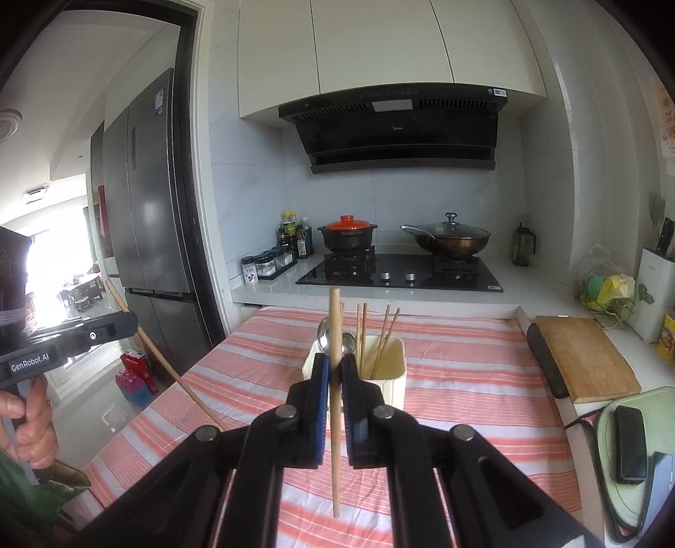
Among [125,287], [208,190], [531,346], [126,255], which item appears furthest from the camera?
[125,287]

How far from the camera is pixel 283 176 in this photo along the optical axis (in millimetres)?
1310

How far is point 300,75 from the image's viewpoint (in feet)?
2.484

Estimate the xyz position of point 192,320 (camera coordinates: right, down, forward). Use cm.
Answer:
(-64.6, 13.2, 106.0)

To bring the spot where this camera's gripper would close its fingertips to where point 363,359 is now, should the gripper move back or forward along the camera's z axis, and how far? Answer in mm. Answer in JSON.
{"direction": "forward", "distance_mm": 334}

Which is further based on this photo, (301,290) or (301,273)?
(301,273)

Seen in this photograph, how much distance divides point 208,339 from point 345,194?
97.8cm

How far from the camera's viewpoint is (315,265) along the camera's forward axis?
3.888 feet

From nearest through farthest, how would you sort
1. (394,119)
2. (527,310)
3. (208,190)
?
(527,310)
(208,190)
(394,119)

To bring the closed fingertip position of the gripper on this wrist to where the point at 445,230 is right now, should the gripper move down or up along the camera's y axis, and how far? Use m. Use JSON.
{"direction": "up", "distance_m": 0.257}

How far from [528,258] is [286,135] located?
4.566ft

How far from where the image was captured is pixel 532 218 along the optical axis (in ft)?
2.948

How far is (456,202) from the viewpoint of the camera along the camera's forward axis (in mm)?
1104

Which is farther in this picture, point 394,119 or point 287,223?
point 287,223

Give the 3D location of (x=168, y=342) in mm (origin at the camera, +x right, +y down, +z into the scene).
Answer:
(-937, 290, 1238)

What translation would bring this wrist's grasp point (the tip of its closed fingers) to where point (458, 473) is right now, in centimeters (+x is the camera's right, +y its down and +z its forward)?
(3.3, 1.3, -7.8)

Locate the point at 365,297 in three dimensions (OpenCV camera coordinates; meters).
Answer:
(0.103, 0.020, 0.811)

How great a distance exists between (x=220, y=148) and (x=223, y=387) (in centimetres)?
86.0

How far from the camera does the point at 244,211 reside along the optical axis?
3.394ft

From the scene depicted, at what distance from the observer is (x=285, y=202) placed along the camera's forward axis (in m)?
1.350

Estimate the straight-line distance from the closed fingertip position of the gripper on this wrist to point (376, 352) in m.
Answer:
0.359

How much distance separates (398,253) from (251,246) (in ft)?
2.362

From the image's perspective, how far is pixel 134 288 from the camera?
1.215 m

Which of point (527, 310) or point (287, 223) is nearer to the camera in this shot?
point (527, 310)

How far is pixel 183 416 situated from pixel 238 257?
71.2 cm

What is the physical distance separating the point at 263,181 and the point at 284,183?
0.198 m

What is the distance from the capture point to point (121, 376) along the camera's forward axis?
4.449 ft
